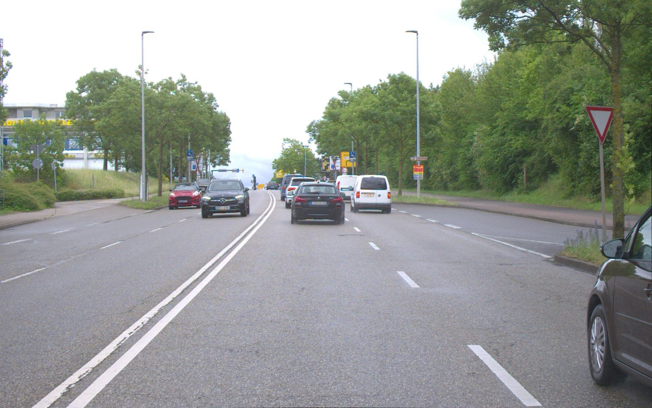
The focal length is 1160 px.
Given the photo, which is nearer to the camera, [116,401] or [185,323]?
[116,401]

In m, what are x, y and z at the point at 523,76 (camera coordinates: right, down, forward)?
(12.10, -7.42, 70.50)

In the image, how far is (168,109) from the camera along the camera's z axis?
75742 millimetres

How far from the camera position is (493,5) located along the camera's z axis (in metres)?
21.5

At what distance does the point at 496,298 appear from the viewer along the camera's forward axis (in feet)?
50.9

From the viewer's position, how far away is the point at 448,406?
8.03 m

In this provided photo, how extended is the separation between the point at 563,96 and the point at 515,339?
40.2 m

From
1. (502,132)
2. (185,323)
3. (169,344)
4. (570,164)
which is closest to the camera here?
(169,344)

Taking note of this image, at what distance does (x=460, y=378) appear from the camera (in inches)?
364

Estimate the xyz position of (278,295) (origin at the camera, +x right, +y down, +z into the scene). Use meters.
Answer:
(-0.62, 1.29, 15.83)

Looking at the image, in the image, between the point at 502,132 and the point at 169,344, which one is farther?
the point at 502,132

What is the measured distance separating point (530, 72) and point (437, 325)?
193ft

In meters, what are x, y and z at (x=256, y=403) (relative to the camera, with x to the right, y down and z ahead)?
(-0.47, 1.41, 8.14)

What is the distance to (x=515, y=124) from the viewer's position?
67.8 meters

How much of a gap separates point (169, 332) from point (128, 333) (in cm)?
43

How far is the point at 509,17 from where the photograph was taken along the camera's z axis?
867 inches

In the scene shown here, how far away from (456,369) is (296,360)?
1422 millimetres

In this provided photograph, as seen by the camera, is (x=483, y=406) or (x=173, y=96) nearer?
(x=483, y=406)

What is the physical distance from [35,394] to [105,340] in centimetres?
310

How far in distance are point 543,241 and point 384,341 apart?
1905cm

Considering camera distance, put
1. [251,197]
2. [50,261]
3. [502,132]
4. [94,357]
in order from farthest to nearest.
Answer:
[502,132] → [251,197] → [50,261] → [94,357]

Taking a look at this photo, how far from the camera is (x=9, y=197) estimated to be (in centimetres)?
5741

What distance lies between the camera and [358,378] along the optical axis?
920 cm
